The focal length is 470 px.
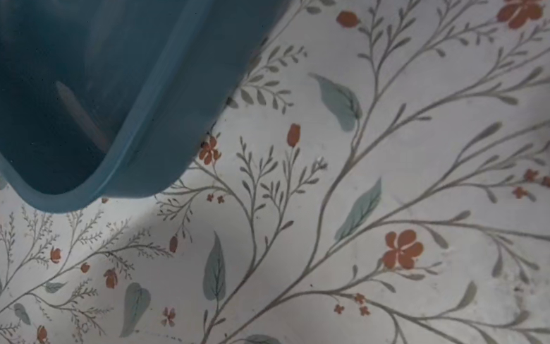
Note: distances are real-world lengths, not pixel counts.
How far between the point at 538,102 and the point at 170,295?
0.179m

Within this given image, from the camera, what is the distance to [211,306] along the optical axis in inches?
9.33

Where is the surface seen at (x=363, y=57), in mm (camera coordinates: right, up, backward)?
(35, 44, -222)

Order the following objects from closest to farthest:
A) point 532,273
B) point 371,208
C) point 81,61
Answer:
point 532,273, point 371,208, point 81,61

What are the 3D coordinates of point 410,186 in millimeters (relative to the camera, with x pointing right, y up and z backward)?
(52, -7, -205)

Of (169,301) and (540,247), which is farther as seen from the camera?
(169,301)

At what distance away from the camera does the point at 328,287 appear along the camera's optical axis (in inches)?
8.37

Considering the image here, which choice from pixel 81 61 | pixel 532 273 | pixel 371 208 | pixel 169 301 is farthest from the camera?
pixel 81 61

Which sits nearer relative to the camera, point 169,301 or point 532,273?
point 532,273

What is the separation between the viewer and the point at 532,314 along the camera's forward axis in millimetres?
181

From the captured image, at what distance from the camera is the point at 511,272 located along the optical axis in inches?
7.30

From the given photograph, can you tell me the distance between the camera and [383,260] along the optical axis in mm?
205

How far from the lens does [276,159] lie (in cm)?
23.4

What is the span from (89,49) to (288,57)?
0.139 m

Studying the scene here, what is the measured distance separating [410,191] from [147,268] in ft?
0.472

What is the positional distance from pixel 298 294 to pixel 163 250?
0.083 metres

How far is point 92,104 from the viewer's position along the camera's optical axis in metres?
0.290

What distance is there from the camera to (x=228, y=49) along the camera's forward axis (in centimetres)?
20.9

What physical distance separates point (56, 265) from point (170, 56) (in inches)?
7.42

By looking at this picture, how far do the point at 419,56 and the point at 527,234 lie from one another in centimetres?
7.6

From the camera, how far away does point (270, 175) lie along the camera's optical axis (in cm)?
23.4

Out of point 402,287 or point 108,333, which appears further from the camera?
point 108,333

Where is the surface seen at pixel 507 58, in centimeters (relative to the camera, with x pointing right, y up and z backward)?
(8.1, 3.6, -19.9)
